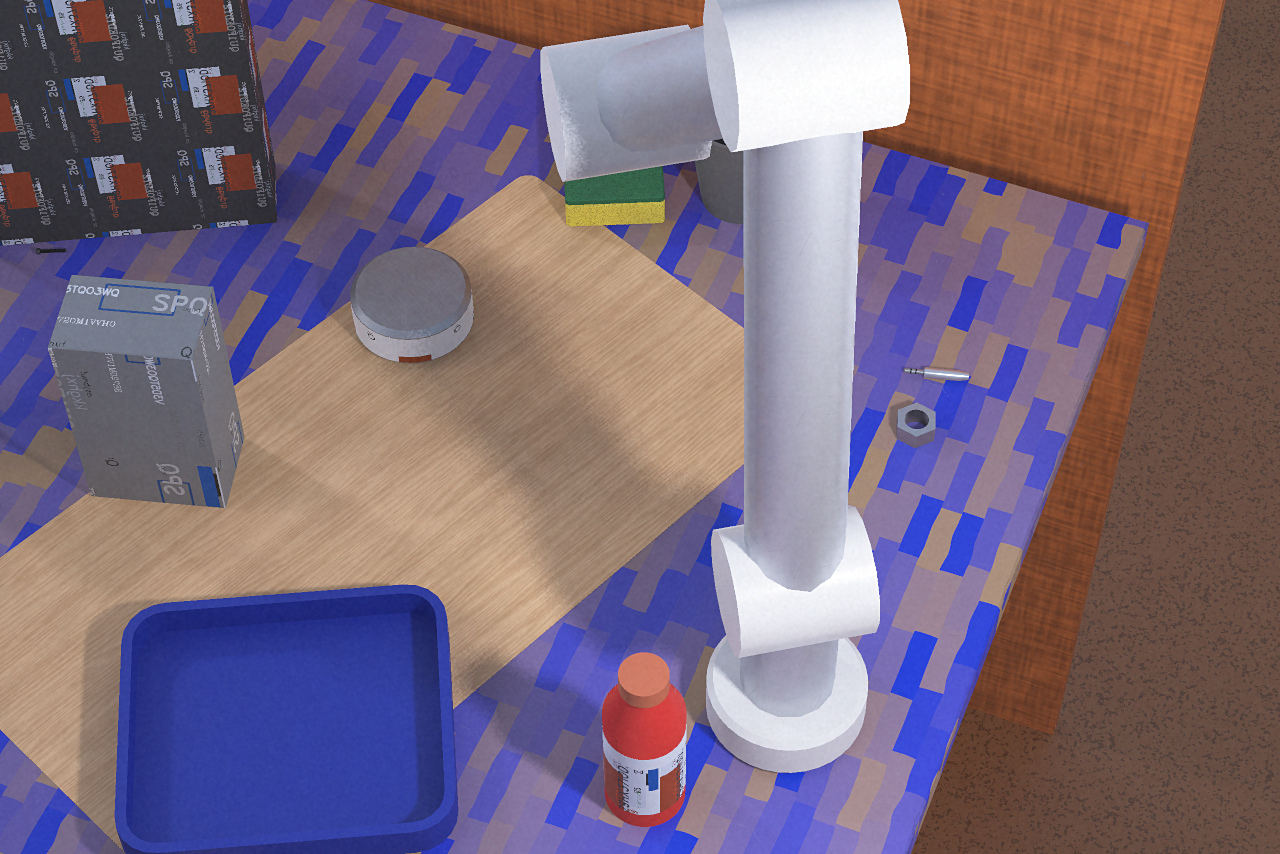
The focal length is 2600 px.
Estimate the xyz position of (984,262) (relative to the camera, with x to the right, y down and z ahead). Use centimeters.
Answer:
(24.9, -11.9, 188.0)

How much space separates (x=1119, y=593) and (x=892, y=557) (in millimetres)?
1014

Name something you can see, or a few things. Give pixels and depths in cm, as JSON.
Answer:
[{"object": "bottle", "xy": [644, 743], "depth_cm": 152.5}, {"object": "can", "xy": [412, 304], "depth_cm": 181.3}]

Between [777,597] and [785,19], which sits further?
[777,597]

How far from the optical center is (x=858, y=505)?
1.749 meters

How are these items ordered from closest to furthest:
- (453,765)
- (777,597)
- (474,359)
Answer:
(777,597)
(453,765)
(474,359)

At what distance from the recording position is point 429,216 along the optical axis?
1.910 m

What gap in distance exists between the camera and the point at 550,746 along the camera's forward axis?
163.7 centimetres

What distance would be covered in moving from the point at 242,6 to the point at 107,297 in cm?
23.9

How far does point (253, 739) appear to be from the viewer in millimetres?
1637

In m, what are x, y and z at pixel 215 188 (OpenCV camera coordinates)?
(-0.305, -0.171, 1.871)

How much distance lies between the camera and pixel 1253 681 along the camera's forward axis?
8.573 ft

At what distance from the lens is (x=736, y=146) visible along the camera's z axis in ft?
4.096

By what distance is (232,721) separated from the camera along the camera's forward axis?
1.645m

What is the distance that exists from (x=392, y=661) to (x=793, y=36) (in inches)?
23.83

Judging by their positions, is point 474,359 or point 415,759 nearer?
point 415,759

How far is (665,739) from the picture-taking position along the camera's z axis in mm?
1527

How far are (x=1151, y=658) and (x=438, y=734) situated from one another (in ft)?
3.881
